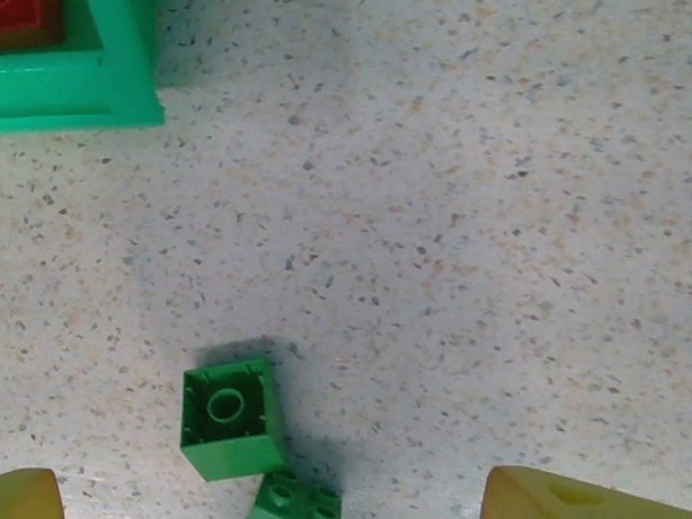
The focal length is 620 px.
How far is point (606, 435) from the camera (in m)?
0.216
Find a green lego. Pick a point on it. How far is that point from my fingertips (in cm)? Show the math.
Where the fingertips would meet: pixel (270, 499), depth: about 9.3 cm
Green lego: pixel (233, 421), depth: about 21.2 cm
Forward = object depth - fingertip depth = 21.2 - 9.3 = 11.9 cm
Right of the fingertips: about -1.1 cm
Down from the fingertips: about 1.7 cm
Straight-line distance = sqrt(forward^2 + right^2 + down^2) = sqrt(11.9^2 + (-1.1)^2 + 1.7^2) = 12.1 cm
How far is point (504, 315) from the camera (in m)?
0.218
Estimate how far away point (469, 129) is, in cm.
21.5
